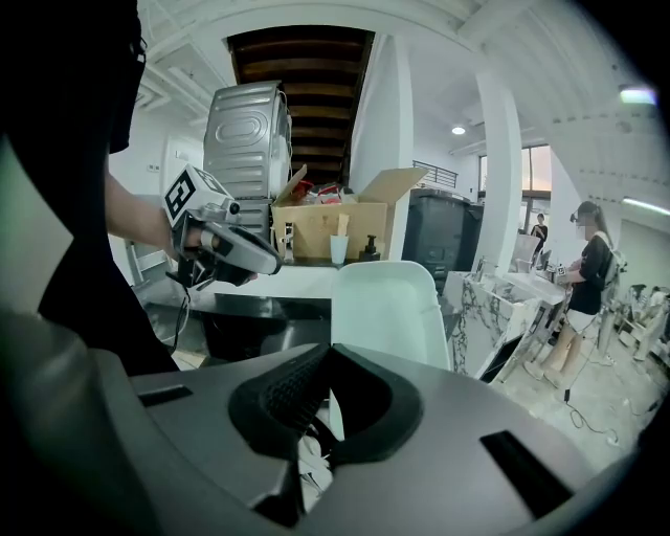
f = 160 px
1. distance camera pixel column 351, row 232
about 72.5 cm
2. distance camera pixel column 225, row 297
about 34.9 cm
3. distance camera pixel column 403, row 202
about 90.3 cm
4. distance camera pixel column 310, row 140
about 168.1 cm
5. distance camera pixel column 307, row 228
about 71.2 cm
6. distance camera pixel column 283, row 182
about 100.1 cm
